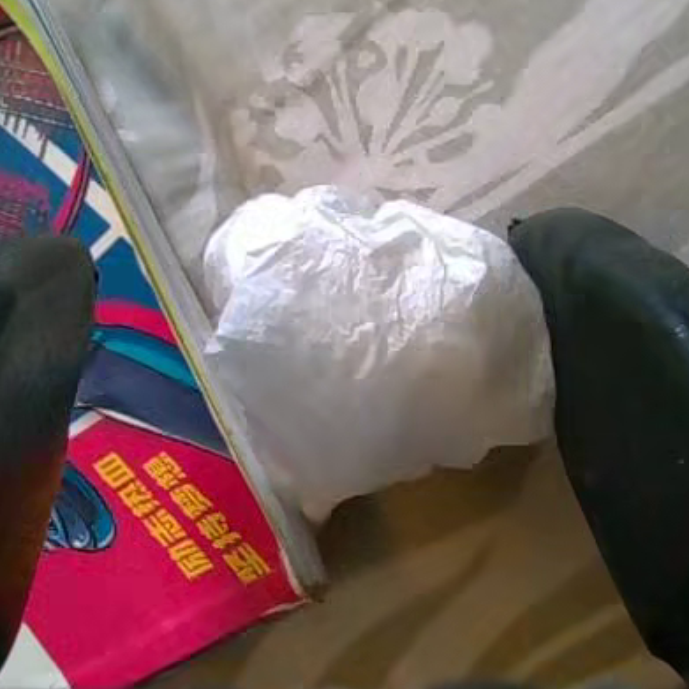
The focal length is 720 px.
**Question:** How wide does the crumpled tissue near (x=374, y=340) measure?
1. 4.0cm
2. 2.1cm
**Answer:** 1.

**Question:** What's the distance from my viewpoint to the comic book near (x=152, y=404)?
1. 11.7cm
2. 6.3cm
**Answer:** 1.

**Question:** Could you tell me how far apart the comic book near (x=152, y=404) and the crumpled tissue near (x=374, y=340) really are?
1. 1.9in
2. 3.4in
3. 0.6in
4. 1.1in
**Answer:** 1.

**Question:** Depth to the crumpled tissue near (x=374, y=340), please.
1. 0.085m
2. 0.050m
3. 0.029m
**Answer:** 1.

